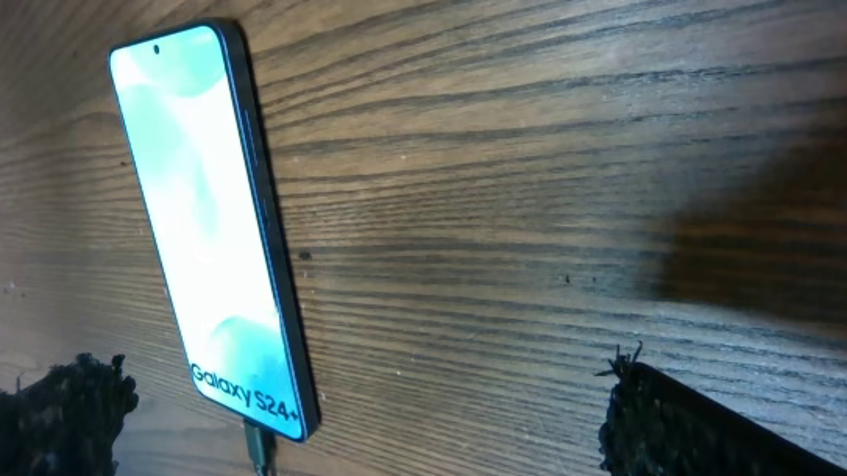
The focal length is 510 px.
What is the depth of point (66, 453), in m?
0.080
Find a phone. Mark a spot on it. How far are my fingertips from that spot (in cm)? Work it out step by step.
Where the fingertips would meet: at (370, 387), depth ~ 9.5 cm
Phone: at (180, 71), depth ~ 17.1 cm
Ahead = object depth - fingertip depth = 17.1 - 9.5 = 7.6 cm
Right of the fingertips ~ -6.5 cm
Down from the fingertips ~ -7.9 cm
Distance = sqrt(ahead**2 + right**2 + down**2) = sqrt(7.6**2 + (-6.5)**2 + (-7.9)**2) = 12.7 cm
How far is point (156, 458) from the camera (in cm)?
30.9
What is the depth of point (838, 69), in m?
0.084
